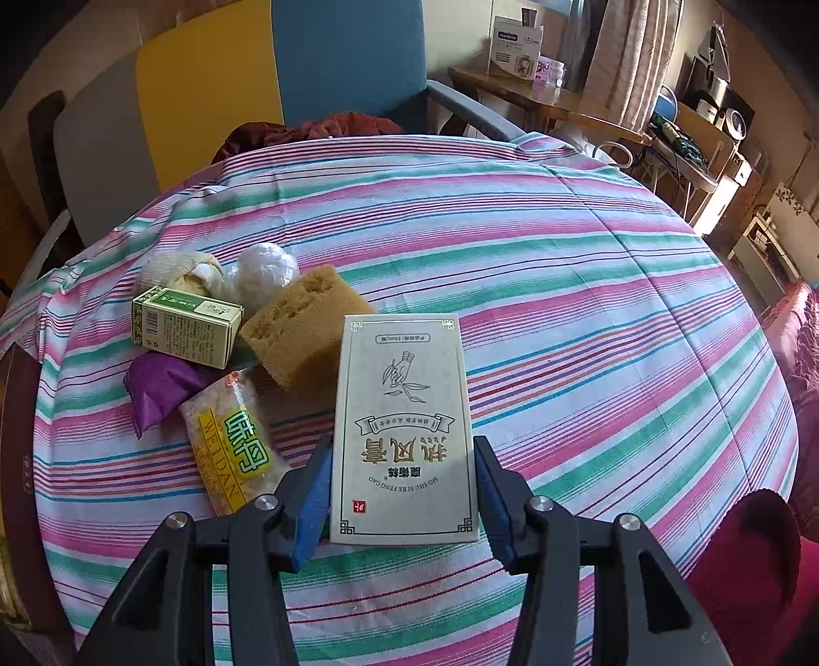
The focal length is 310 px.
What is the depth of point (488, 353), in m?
0.190
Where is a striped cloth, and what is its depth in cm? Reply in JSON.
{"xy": [627, 382], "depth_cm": 18.0}
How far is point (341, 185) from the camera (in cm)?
28.1
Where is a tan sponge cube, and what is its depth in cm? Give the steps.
Location: (294, 334)
Edge pixels: (269, 372), (354, 291)
Apparent size = √((354 − 269)² + (372 − 291)²) = 117 px
Actual size ≈ 6.4 cm
Depth = focal length × actual size / apparent size = 310 × 6.4 / 117 = 17.0 cm
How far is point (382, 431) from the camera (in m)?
0.111
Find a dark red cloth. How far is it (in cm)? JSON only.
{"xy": [249, 137], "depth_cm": 39.5}
